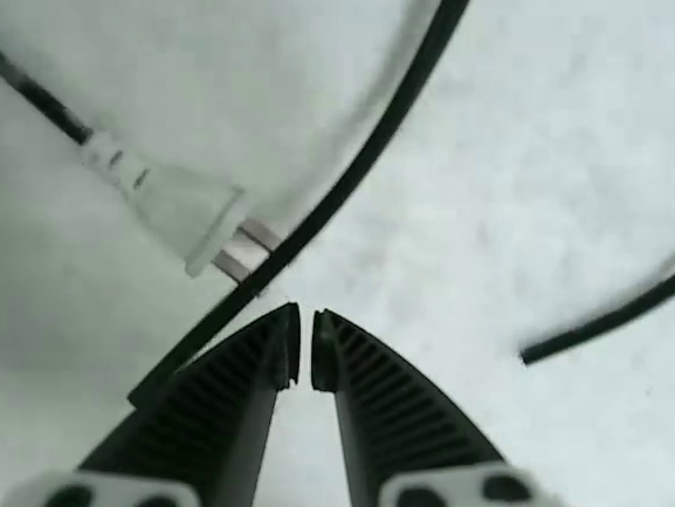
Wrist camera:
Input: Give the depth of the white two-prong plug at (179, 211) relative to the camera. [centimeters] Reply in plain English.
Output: Depth: 13.5 centimetres.
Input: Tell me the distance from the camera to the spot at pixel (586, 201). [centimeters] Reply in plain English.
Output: I'd estimate 13.4 centimetres.
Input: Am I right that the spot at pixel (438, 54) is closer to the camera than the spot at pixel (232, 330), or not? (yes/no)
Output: Yes
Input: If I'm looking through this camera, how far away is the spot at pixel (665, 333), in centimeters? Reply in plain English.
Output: Approximately 15.5 centimetres.
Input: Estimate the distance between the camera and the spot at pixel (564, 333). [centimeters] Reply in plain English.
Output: About 15.5 centimetres from the camera.
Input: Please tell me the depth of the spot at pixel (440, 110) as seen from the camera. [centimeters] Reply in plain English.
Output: I'd estimate 12.1 centimetres.
